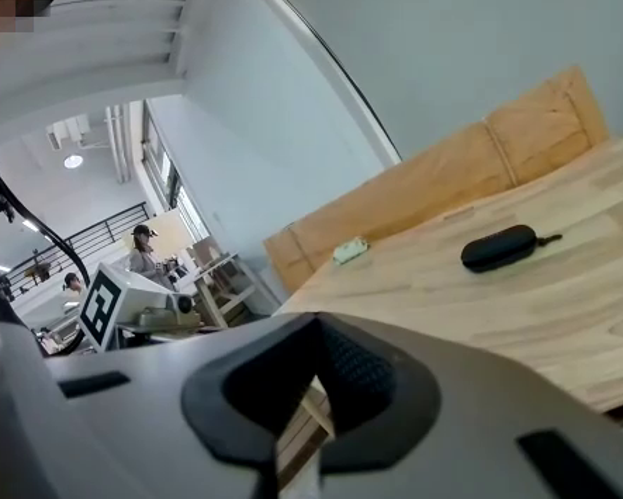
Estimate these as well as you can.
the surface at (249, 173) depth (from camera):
1460 millimetres.
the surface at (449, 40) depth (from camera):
497 millimetres.
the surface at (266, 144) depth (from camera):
1203 millimetres.
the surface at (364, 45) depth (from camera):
692 millimetres.
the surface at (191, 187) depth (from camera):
2273 millimetres.
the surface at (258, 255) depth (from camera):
1978 millimetres.
